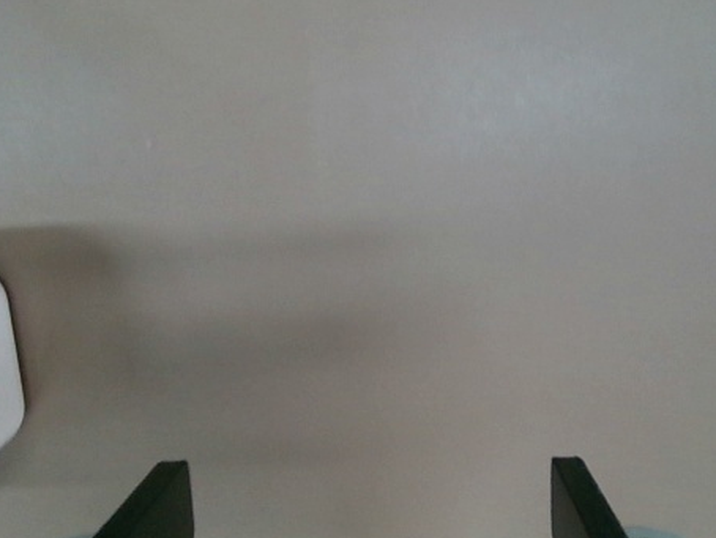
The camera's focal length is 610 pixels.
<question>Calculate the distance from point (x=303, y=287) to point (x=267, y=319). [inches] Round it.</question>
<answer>2 in.</answer>
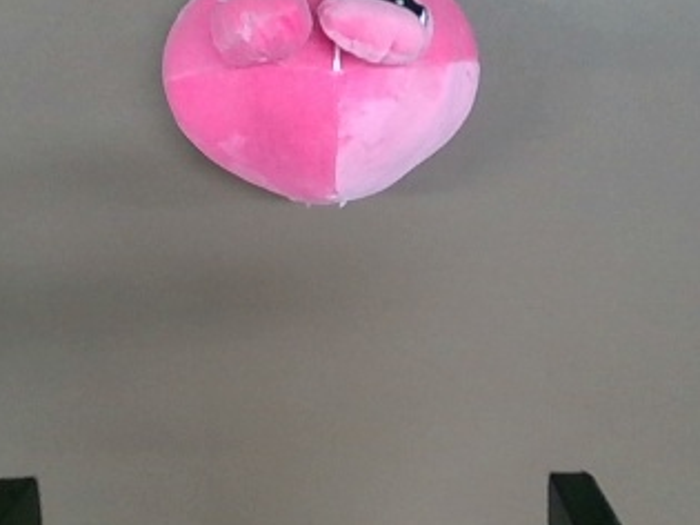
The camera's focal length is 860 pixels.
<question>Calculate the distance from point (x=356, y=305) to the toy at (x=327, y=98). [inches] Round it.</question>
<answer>8 in.</answer>
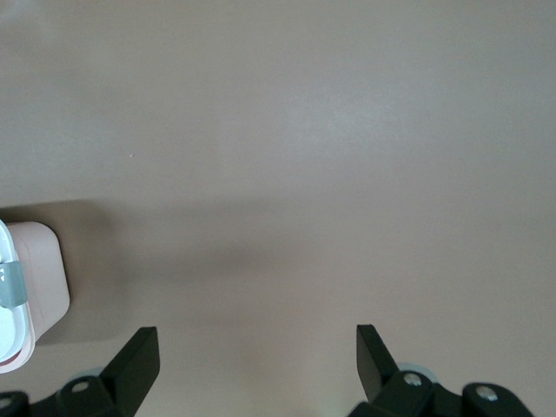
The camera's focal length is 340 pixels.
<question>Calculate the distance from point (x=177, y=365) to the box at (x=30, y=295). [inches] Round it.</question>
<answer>12 in.</answer>
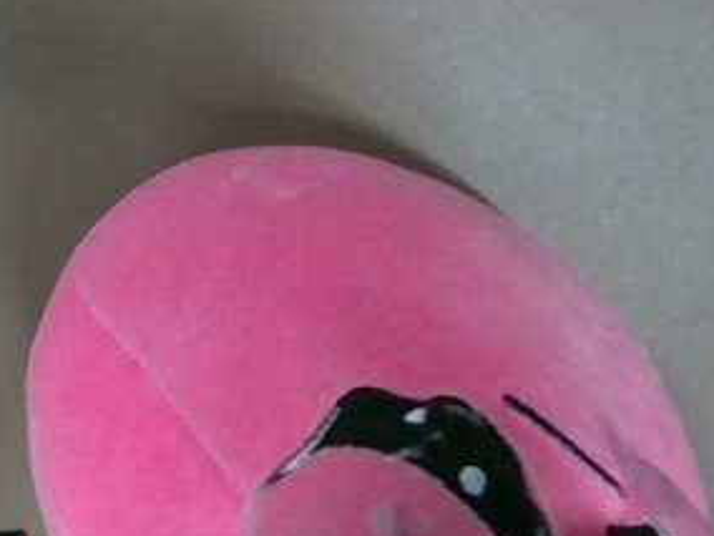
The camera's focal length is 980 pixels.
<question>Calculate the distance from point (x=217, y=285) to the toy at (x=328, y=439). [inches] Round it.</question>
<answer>2 in.</answer>
